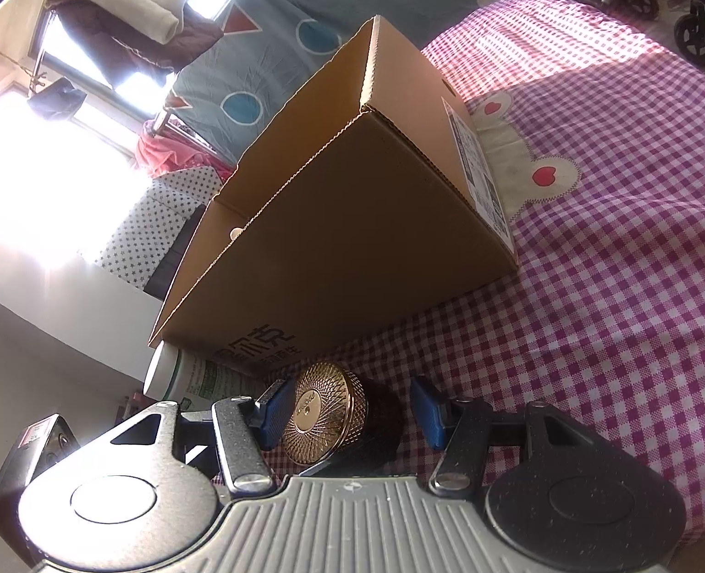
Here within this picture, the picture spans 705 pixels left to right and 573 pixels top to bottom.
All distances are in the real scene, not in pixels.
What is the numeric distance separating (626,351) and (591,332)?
0.060 ft

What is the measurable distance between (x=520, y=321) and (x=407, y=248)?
6.0 centimetres

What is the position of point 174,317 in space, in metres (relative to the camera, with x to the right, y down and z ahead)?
(-0.125, 0.021, 0.217)

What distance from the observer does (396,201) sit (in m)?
0.12

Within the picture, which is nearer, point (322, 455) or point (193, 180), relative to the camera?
point (322, 455)

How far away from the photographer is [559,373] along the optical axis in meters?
0.11

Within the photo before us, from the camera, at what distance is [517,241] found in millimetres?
160

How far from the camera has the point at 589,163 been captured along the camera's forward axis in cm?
14.1

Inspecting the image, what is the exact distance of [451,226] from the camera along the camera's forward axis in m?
0.13

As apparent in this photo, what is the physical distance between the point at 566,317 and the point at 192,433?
0.14 metres

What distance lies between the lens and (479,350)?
0.488 feet

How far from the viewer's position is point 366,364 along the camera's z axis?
0.20 m

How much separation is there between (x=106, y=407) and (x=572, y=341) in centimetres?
156.5

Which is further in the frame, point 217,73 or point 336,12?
point 217,73

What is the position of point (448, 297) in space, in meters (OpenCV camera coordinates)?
(0.050, 0.005, 0.174)

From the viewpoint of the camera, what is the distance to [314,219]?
5.28 inches

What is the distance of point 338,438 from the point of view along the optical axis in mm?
117

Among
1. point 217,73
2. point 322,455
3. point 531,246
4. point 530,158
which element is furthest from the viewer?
point 217,73

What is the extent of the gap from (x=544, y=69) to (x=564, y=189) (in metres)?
0.14

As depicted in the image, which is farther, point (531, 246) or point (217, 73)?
point (217, 73)

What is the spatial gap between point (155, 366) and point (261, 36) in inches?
57.97

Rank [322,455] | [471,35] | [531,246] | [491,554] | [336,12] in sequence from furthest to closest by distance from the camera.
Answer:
1. [336,12]
2. [471,35]
3. [531,246]
4. [322,455]
5. [491,554]

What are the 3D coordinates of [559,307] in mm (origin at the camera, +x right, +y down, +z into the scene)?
(88, 8, 126)
